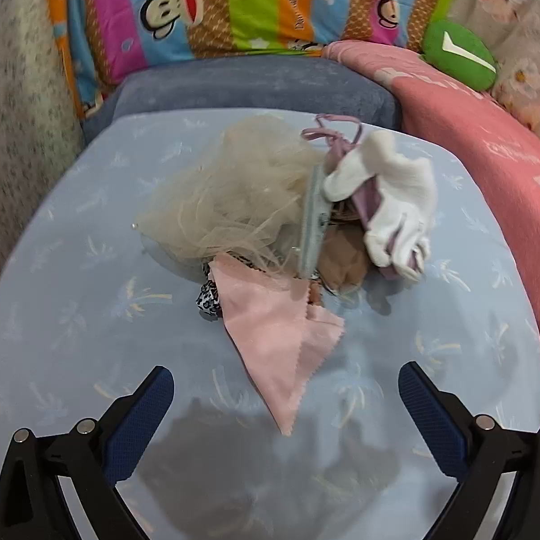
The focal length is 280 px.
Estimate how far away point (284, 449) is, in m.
0.16
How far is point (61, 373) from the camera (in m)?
0.17
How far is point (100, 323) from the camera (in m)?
0.20
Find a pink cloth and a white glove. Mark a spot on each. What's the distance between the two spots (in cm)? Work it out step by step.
Pink cloth: at (284, 338), depth: about 18.8 cm
White glove: at (406, 183), depth: about 17.9 cm
Difference across the image: about 14.3 cm
Depth difference = 18.8 - 17.9 = 0.9 cm
Distance = sqrt(difference across the image^2 + depth difference^2) = sqrt(14.3^2 + 0.9^2) = 14.3 cm
